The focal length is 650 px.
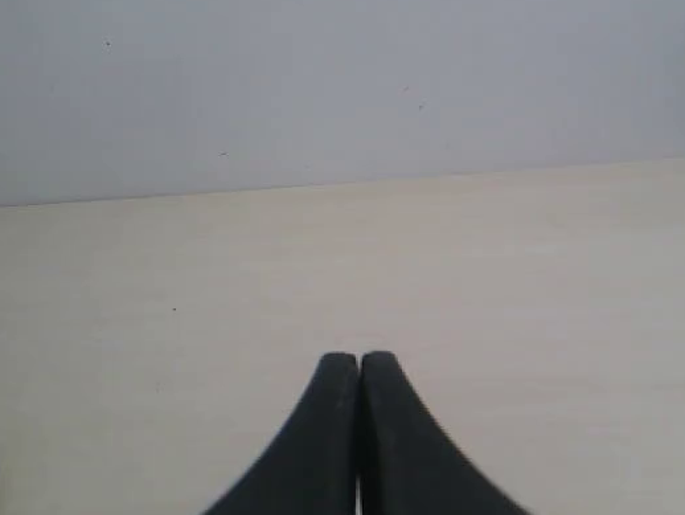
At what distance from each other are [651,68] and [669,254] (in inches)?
7.87

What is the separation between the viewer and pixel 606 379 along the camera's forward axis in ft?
1.324

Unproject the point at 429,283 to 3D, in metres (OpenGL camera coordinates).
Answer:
(0.068, -0.021, -0.509)

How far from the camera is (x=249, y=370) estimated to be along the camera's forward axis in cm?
44.3

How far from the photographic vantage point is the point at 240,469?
0.373 metres

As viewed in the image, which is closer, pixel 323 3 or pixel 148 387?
pixel 148 387

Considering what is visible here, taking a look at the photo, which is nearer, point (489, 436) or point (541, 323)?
point (489, 436)

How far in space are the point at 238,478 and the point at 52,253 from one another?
339 millimetres

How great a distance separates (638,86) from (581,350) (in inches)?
12.45

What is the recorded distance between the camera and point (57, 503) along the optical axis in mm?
364

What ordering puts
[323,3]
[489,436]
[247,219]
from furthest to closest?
1. [247,219]
2. [323,3]
3. [489,436]

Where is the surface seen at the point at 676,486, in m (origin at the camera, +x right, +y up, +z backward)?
(0.168, -0.114, -0.335)

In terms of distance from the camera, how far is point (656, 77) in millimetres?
608

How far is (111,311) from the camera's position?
1.691ft

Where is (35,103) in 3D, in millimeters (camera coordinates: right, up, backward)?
(-299, 150, -636)

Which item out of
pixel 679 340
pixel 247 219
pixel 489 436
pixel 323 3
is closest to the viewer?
pixel 489 436

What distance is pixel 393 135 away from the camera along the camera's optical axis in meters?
0.647

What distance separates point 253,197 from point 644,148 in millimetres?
401

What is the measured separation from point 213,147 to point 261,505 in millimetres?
616

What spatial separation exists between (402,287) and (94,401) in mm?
231

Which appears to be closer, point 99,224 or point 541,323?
point 541,323

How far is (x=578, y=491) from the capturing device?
1.110ft

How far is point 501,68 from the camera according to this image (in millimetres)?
604
